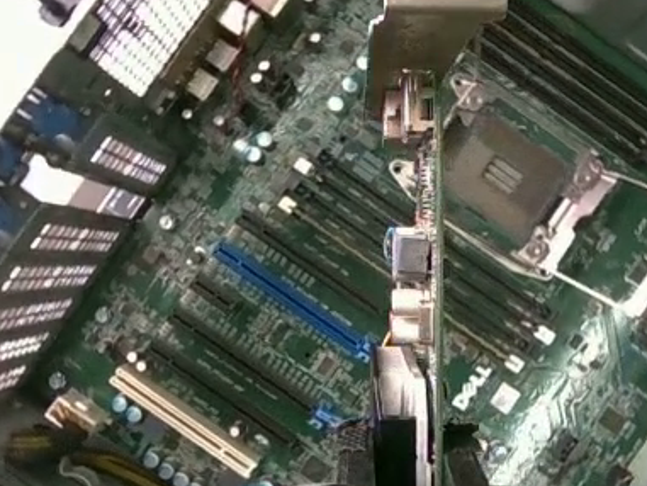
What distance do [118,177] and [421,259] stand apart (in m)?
0.183

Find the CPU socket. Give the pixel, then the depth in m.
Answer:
(506, 175), 0.347 m

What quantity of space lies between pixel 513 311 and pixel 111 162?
208mm

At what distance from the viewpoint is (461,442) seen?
141 millimetres

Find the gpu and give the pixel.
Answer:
[411, 296]

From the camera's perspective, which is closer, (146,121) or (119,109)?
(119,109)

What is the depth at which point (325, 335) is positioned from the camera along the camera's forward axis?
1.143 feet

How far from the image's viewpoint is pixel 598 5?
0.330 metres

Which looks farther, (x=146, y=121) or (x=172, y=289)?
(x=172, y=289)

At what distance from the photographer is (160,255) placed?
0.354m

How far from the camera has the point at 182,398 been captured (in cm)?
35.1

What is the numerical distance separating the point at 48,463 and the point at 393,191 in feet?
0.692

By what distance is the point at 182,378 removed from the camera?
346 millimetres

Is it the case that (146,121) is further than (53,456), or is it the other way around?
(146,121)

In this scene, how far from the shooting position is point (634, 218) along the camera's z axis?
34.4 cm

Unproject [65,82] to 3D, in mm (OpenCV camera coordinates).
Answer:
(-92, -58, 246)

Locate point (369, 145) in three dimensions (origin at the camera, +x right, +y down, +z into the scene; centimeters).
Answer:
(2.4, -5.0, 34.6)

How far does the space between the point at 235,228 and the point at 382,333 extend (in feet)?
0.310

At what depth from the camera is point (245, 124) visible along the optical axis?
0.354 metres
